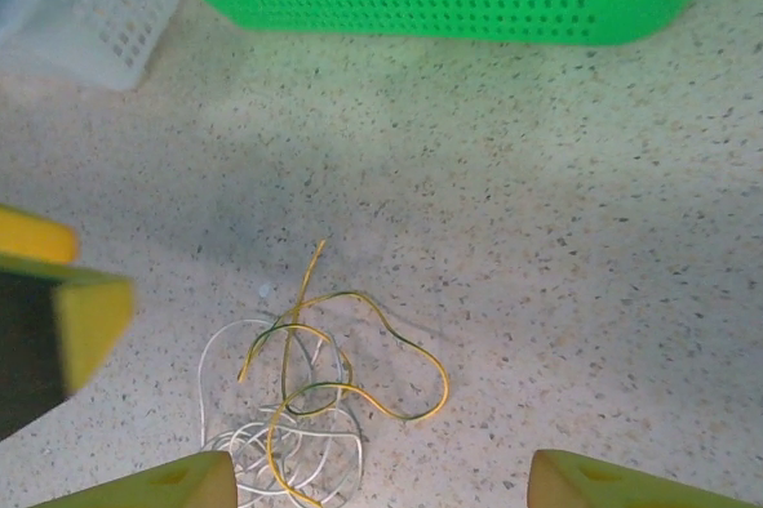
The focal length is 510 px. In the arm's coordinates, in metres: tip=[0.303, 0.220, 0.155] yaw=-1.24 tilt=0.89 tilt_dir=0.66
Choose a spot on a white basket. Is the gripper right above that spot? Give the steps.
White basket: at (89, 30)
Where the gripper would land: (505, 479)
Offset right in the picture ≈ -0.242 m
Offset up in the picture ≈ 0.295 m
Picture right, in the arm's axes = (cos(yaw), sin(yaw)) = (cos(-1.24), sin(-1.24)) = (0.325, -0.946)
Picture up, in the arm's axes = (-sin(yaw), cos(yaw)) = (0.946, 0.325)
Move = offset right × picture right + offset up × picture up = -0.242 × (0.325, -0.946) + 0.295 × (0.946, 0.325) = (0.200, 0.325) m
New position = tip + move = (0.303, 0.220) + (0.200, 0.325) = (0.503, 0.545) m
Length of the move = √(0.200² + 0.325²) = 0.382 m
Lined up (within 0.02 m)? 0.382 ≥ 0.02, so no
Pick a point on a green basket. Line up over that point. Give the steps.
Green basket: at (522, 8)
Where the gripper would land: (505, 479)
Offset right in the picture ≈ 0.037 m
Offset up in the picture ≈ 0.208 m
Picture right, in the arm's axes = (cos(yaw), sin(yaw)) = (cos(-1.24), sin(-1.24)) = (0.325, -0.946)
Picture up, in the arm's axes = (-sin(yaw), cos(yaw)) = (0.946, 0.325)
Move = offset right × picture right + offset up × picture up = 0.037 × (0.325, -0.946) + 0.208 × (0.946, 0.325) = (0.209, 0.033) m
New position = tip + move = (0.303, 0.220) + (0.209, 0.033) = (0.512, 0.253) m
Length of the move = √(0.209² + 0.033²) = 0.212 m
Already lined up (within 0.02 m)? 0.212 ≥ 0.02, so no
